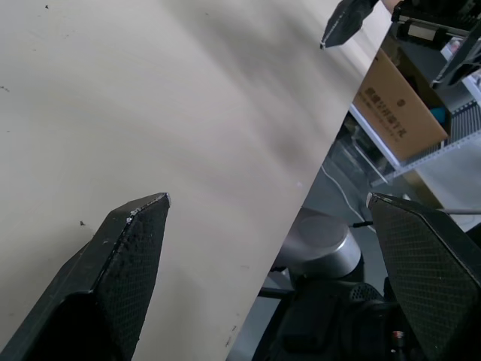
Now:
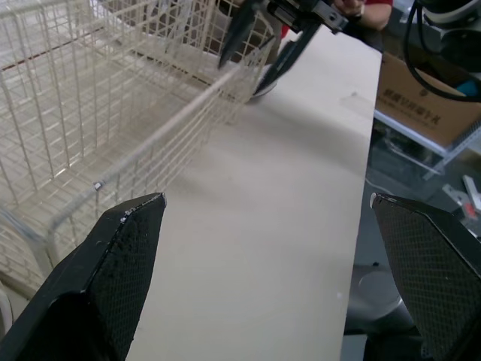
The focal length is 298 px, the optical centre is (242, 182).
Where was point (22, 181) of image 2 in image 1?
out of view
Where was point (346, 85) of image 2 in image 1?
hidden
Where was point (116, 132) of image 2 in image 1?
out of view
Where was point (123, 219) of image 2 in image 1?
on the gripper
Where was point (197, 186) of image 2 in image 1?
out of view
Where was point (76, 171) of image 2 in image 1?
out of view
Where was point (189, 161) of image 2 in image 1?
out of view
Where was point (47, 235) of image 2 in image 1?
out of view
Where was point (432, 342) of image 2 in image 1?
on the gripper
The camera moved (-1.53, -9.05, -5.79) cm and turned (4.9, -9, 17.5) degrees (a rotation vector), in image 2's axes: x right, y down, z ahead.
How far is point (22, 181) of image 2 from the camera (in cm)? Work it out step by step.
Match in image 1: out of view, so can't triangulate
Depth by eye: about 21.3 cm
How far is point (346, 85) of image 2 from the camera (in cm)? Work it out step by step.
Match in image 1: hidden, so can't triangulate
Depth by eye: about 49.1 cm
